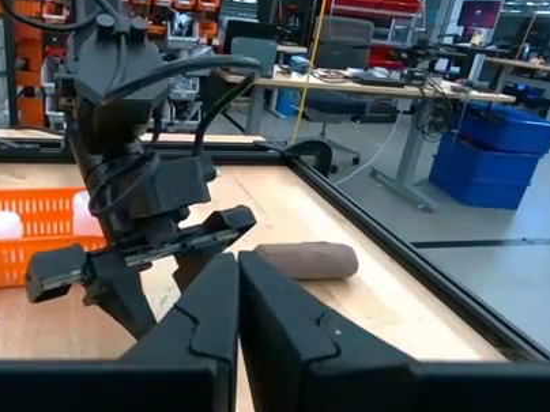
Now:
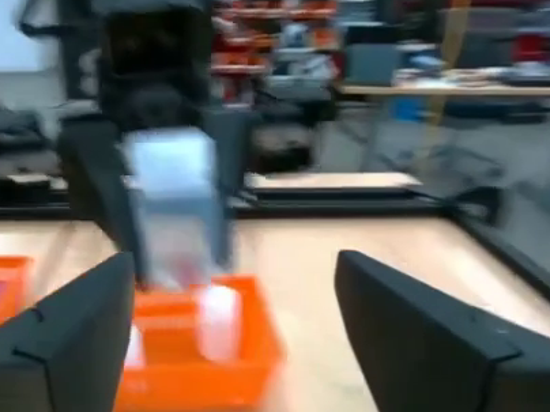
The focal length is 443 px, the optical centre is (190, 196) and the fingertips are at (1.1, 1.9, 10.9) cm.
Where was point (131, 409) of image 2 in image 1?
[7, 278]
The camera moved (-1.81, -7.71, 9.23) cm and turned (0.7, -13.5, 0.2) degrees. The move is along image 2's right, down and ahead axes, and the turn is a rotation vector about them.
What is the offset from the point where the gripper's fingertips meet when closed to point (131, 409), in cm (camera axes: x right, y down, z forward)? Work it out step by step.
Same point in image 1: (7, 278)
Lens distortion: small
With the camera's turn undone = (7, 278) rotated by (-0.7, 13.5, -0.2) degrees = (120, 279)
Disparity in y = 279 - 409 = -130 px
Pixels from centre = 279 - 196 = 83 px
Depth = (focal length * move down - pixels from centre * move ahead) / disparity = (443 * (-7.71) - 83 * 9.23) / (-130) = (-3415.53 - 766.09) / (-130) = -4181.62 / (-130) = 32.2 cm
Right of the camera = (x - centre x) * depth / focal length = (131 - 190) * 32.2 / 443 = -4.3 cm
Down from the camera = (y - centre y) * depth / focal length = (409 - 196) * 32.2 / 443 = 15.5 cm
From the fingertips = (right, down, depth) - fingertips = (-4.3, 15.5, 32.2) - (1.1, 1.9, 10.9) = (-5.4, 13.6, 21.3) cm
Would the fingertips close on that exact spot? no
